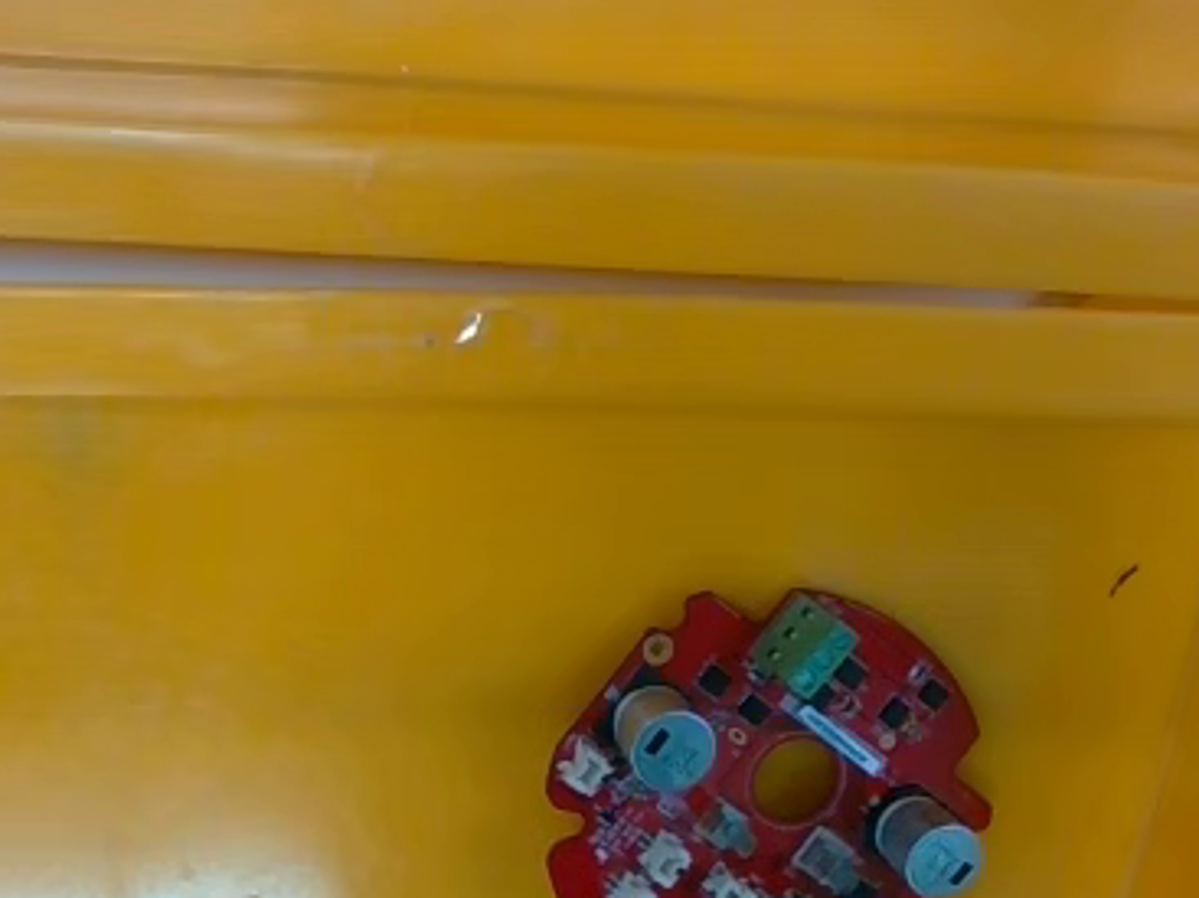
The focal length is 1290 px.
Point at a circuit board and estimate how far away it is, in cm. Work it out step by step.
Location: (681, 857)
Edge pixels: (550, 800), (981, 800)
Size in pixels = 981 - 550 = 431 px
Real size ≈ 9.1 cm
Distance = focal length * real size / size in pixels = 1290 * 9.1 / 431 = 27.2 cm
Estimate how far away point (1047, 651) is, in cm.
25.6
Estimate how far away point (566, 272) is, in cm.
16.5
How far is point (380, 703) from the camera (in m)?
0.254
